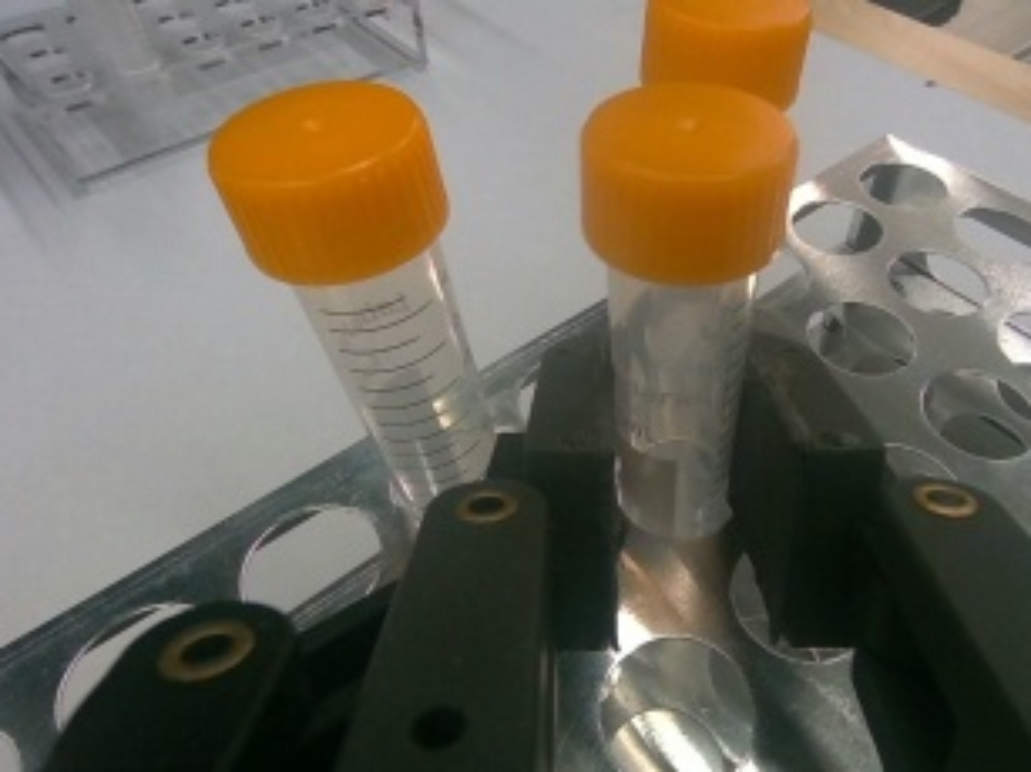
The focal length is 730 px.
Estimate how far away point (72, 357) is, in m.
0.220
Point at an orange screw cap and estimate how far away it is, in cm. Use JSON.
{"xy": [733, 41], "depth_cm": 8.6}
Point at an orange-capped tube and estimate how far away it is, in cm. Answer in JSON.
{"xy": [686, 142], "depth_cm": 6.0}
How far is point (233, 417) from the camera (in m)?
0.208
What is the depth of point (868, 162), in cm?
16.7
